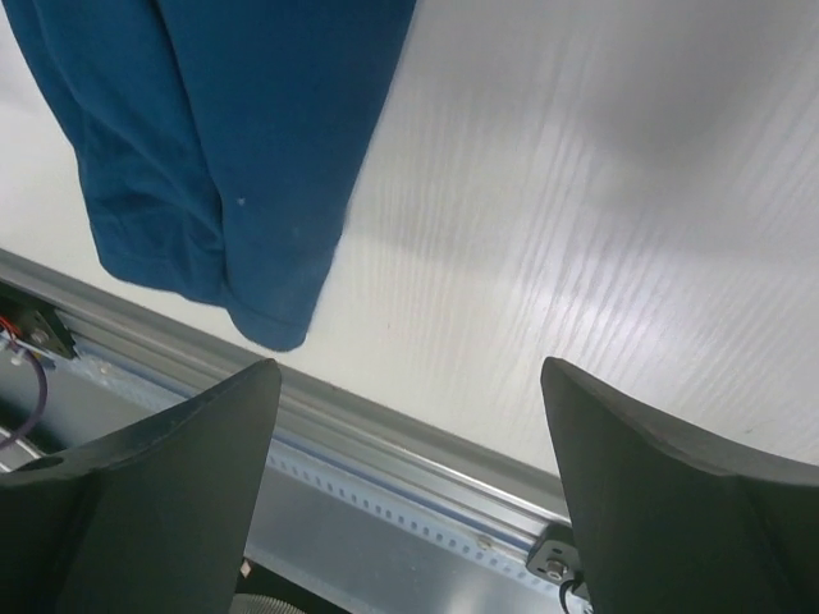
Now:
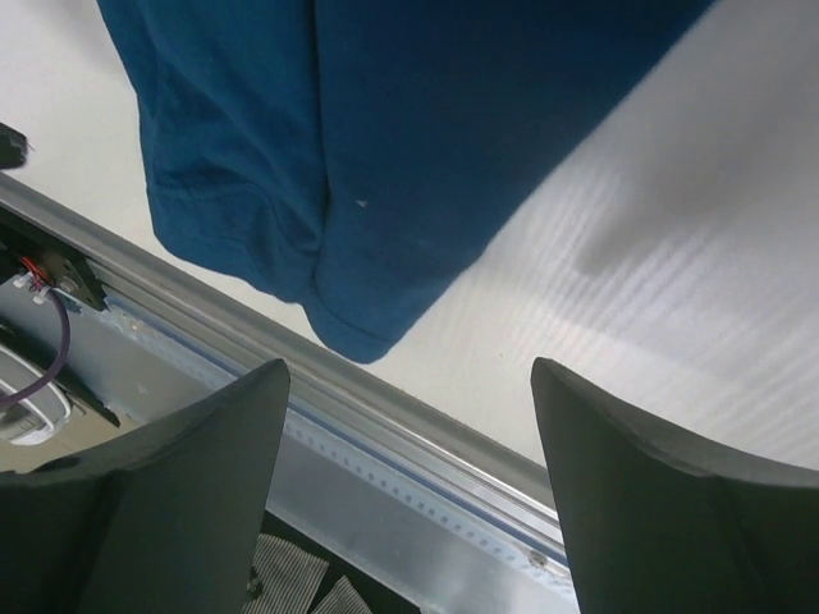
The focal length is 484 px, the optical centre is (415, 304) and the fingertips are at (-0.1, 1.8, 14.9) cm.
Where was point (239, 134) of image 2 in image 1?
[147, 163]
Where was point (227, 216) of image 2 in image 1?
[152, 236]
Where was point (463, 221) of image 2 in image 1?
[319, 203]
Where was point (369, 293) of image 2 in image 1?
[269, 281]
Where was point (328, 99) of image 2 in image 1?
[199, 123]
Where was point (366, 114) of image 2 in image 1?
[228, 130]
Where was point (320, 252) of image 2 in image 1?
[225, 251]
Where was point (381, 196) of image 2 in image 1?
[254, 191]
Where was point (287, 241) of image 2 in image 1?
[196, 245]
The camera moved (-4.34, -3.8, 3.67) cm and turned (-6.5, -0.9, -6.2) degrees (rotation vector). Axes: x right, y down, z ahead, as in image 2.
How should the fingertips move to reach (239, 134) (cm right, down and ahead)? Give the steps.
Same point in image 1: (147, 163)
Lens distortion: small
Corrected for the turn = (147, 163) rotated by (6.5, 0.9, 6.2) degrees = (166, 73)
Parallax in x = 166 − 239 = -73 px
Pixels from centre = 166 − 415 = -249 px
Depth = (focal length × move right − pixels from centre × move ahead) ÷ parallax = (484 × (-4.34) − (-249) × 3.67) ÷ (-73) = (-2100.56 − (-913.83)) ÷ (-73) = -1186.73 ÷ (-73) = 16.3 cm
Right of the camera = (x − centre x) × depth ÷ focal length = (239 − 415) × 16.3 ÷ 484 = -5.9 cm
Down from the camera = (y − centre y) × depth ÷ focal length = (134 − 304) × 16.3 ÷ 484 = -5.7 cm
From the fingertips = (right, down, depth) − fingertips = (-5.9, -5.7, 16.3) − (-0.1, 1.8, 14.9) = (-5.8, -7.5, 1.4) cm
Between the fingers? no
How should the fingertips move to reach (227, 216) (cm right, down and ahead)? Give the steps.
Same point in image 1: (152, 236)
Lens distortion: small
Corrected for the turn = (152, 236) rotated by (6.5, 0.9, 6.2) degrees = (167, 151)
Parallax in y = 151 − 216 = -65 px
Pixels from centre = 151 − 304 = -153 px
Depth = (focal length × move down − pixels from centre × move ahead) ÷ parallax = (484 × (-3.8) − (-153) × 3.67) ÷ (-65) = (-1839.2 − (-561.51)) ÷ (-65) = -1277.69 ÷ (-65) = 19.7 cm
Right of the camera = (x − centre x) × depth ÷ focal length = (227 − 415) × 19.7 ÷ 484 = -7.7 cm
Down from the camera = (y − centre y) × depth ÷ focal length = (216 − 304) × 19.7 ÷ 484 = -3.6 cm
From the fingertips = (right, down, depth) − fingertips = (-7.7, -3.6, 19.7) − (-0.1, 1.8, 14.9) = (-7.6, -5.4, 4.8) cm
Between the fingers? no
